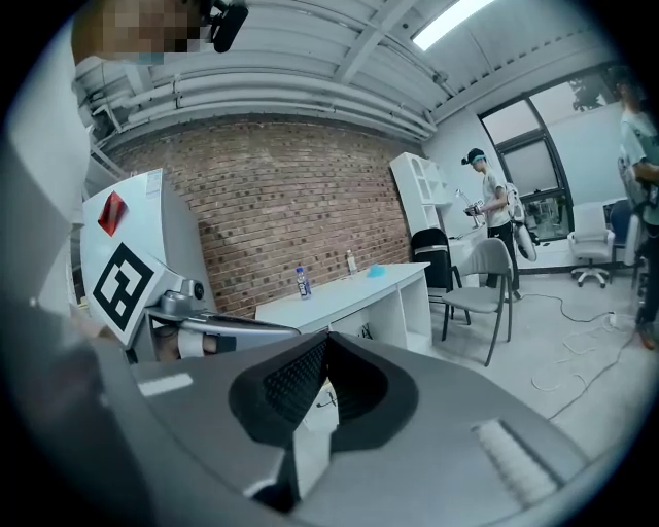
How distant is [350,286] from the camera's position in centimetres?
101.9

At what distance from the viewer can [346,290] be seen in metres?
0.956

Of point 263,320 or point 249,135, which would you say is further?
point 249,135

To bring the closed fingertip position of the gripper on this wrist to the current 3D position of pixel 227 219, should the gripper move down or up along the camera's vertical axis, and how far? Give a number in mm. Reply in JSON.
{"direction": "up", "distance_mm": 328}

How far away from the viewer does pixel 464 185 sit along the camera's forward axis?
1.887m

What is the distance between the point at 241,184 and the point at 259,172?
186 millimetres

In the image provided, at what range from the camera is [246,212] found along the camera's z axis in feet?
3.508

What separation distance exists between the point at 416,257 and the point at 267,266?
155.9 cm

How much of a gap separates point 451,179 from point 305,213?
2465 millimetres

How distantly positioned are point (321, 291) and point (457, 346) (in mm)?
1180

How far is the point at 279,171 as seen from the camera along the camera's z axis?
1.198 metres

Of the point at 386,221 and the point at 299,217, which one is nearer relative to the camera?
the point at 299,217

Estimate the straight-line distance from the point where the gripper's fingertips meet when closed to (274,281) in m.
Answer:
1.115

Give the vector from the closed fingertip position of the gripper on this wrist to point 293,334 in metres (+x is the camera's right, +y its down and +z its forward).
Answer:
(-0.026, 0.013, 0.018)

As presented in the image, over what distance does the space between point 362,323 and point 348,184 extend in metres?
1.333

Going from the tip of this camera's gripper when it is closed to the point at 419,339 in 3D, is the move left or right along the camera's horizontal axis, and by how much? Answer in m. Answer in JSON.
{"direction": "right", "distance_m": 0.729}

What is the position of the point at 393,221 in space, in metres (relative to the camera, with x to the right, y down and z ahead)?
(0.710, -0.414, 1.736)

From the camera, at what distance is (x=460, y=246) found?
1.253m

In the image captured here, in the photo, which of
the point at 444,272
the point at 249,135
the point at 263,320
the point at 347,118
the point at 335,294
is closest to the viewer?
the point at 263,320

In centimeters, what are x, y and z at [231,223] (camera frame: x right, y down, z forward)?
(-74.1, -24.5, 101.6)

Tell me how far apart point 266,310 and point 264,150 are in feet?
4.230

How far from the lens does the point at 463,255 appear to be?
123.6 cm

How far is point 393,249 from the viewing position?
1.691 meters

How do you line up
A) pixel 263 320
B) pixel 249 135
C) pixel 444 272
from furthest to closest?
pixel 444 272 > pixel 249 135 > pixel 263 320

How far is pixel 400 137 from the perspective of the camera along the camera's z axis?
2.064 metres

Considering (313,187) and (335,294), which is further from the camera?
(313,187)

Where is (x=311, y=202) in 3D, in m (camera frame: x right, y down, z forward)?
(-0.184, -0.477, 1.306)
